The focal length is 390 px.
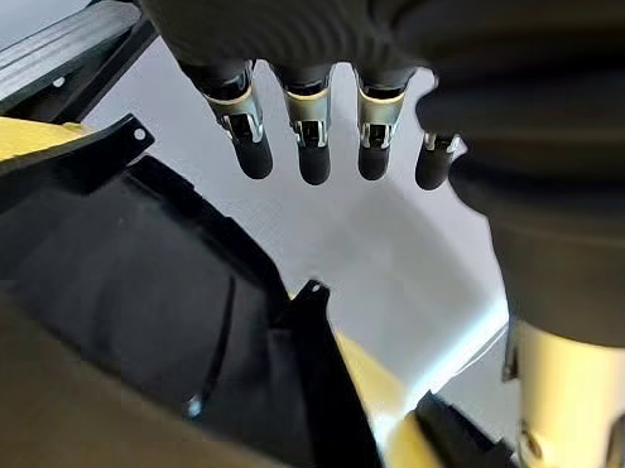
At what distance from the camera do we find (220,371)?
216mm

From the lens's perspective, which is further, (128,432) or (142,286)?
(142,286)

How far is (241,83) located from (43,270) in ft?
0.386

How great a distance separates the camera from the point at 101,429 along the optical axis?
7.6 centimetres

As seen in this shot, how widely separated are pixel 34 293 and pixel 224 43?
0.445 feet

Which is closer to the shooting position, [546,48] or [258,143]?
[546,48]

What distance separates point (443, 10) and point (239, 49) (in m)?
0.050

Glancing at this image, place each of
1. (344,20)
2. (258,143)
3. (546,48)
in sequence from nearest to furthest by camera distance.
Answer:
(546,48)
(344,20)
(258,143)

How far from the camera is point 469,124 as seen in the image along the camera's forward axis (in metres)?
0.062

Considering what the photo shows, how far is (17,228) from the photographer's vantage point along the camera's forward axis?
0.167m

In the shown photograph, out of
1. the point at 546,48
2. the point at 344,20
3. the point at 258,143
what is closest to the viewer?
the point at 546,48

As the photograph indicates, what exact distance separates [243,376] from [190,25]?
18.7 cm

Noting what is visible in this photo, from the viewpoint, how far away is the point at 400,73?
0.448 ft

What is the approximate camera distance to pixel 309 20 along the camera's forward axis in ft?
0.256

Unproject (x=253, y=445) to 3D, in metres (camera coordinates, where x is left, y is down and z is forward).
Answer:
(0.029, 0.103, 0.183)

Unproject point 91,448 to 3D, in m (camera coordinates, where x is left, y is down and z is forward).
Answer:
(0.044, 0.043, 0.077)

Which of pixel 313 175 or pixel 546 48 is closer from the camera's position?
pixel 546 48

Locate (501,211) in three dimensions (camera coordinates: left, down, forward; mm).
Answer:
(-30, -3, 62)

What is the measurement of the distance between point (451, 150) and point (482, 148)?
0.412 ft

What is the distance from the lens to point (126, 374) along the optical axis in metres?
0.175

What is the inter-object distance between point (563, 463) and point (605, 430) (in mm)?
14

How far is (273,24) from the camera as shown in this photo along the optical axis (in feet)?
0.268

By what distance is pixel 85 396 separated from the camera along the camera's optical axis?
7.6 cm
